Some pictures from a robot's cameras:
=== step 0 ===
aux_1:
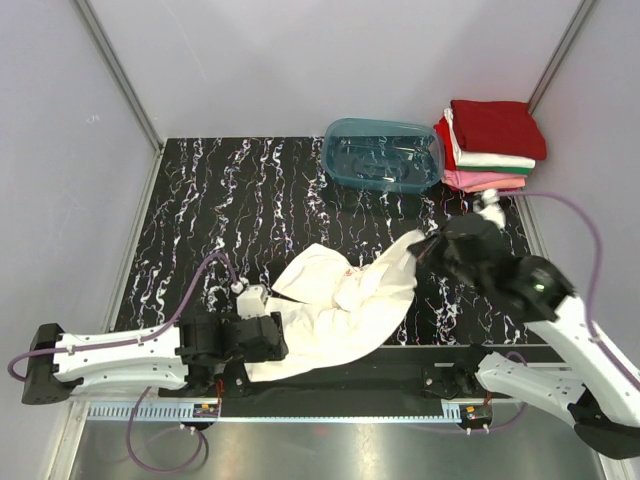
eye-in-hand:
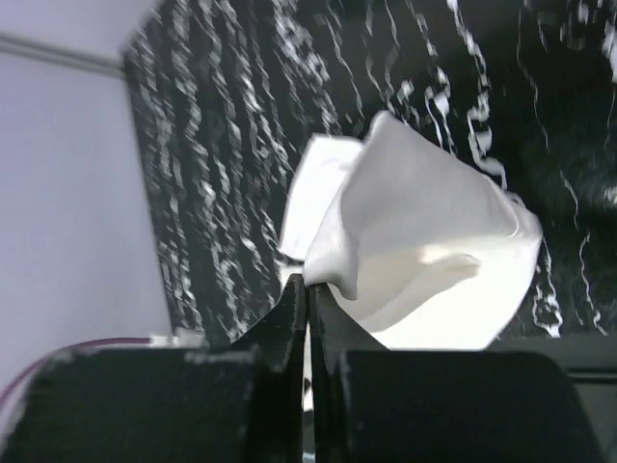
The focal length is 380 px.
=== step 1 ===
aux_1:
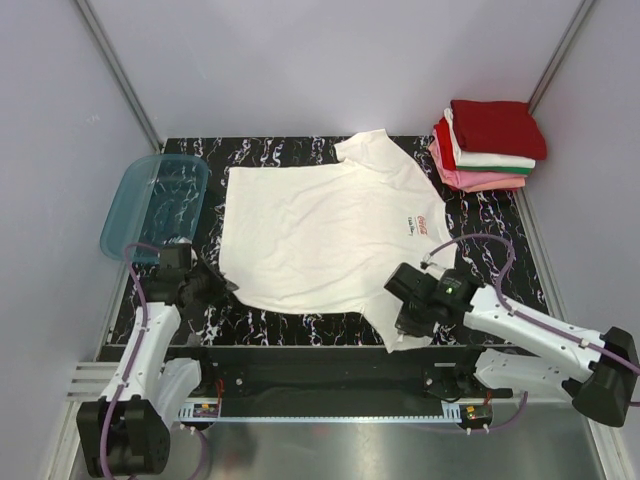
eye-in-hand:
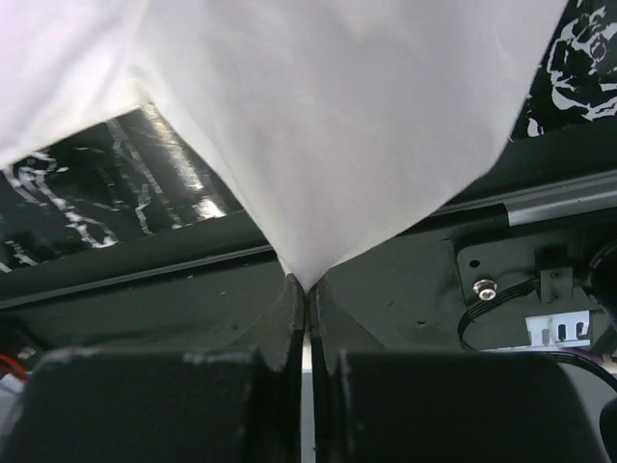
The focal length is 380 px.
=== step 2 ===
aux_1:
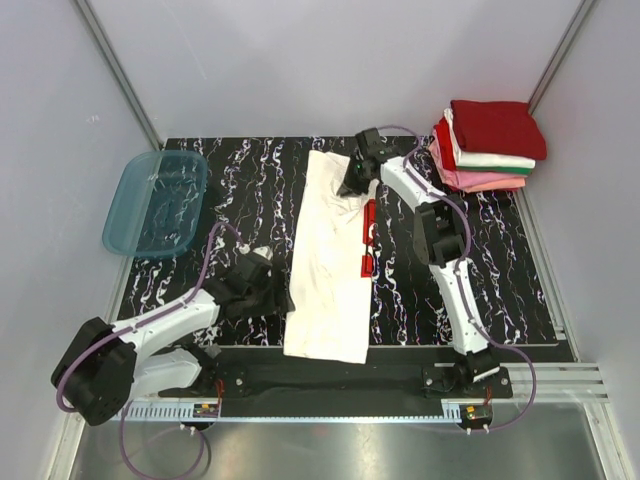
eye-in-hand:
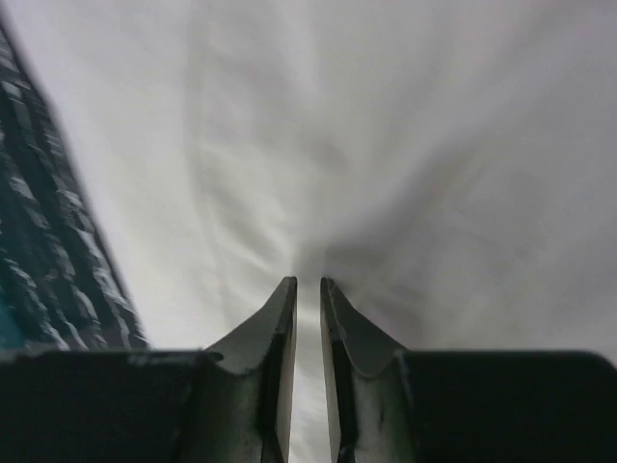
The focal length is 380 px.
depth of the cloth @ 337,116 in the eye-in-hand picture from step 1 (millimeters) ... 186
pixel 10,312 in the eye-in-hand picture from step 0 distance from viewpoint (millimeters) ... 670
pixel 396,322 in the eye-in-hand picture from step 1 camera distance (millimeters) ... 283
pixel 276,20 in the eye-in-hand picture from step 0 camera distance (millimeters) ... 548
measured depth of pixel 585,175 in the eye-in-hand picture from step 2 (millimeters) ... 93
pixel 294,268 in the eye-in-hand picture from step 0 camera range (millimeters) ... 564
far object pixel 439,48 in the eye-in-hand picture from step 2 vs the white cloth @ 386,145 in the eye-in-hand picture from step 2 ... white cloth @ 386,145 in the eye-in-hand picture from step 2
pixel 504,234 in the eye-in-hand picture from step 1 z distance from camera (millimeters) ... 221
